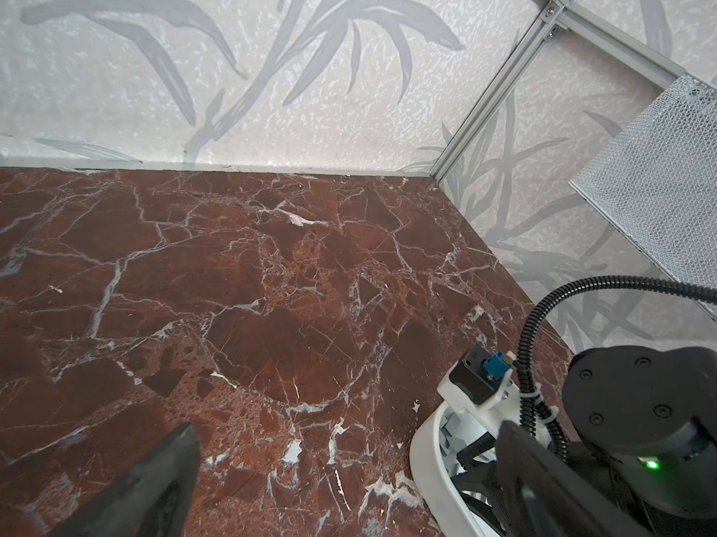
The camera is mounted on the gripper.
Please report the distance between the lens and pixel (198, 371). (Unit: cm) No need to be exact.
28
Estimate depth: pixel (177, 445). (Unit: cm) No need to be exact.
8
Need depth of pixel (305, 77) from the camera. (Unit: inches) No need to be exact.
18
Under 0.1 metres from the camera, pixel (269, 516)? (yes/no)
No.
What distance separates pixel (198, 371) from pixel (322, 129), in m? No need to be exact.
0.43
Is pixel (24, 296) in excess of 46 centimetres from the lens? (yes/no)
No.
